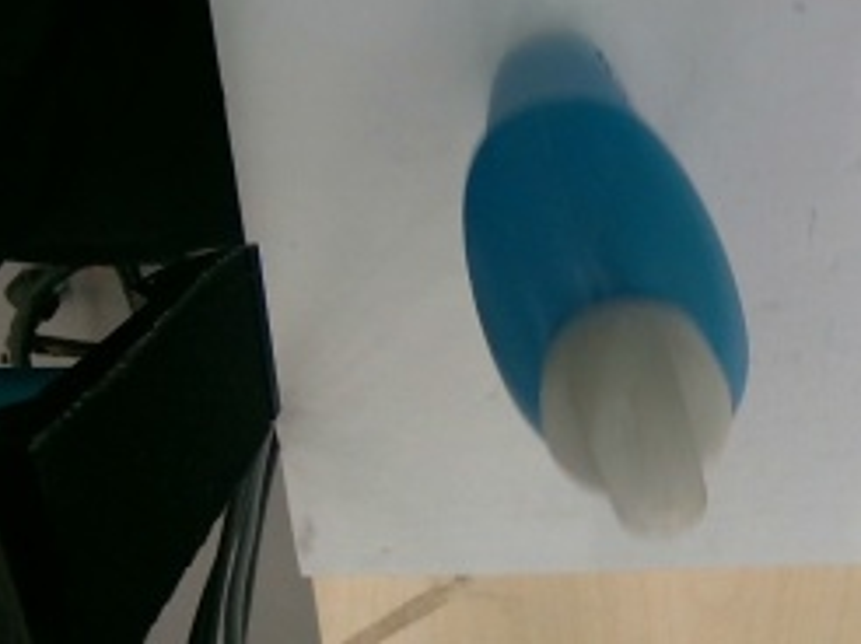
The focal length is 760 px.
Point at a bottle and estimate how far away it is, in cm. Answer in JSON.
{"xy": [600, 267], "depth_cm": 13.7}
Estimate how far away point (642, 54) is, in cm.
29.6
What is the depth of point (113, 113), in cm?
37.6
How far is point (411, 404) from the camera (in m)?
0.343
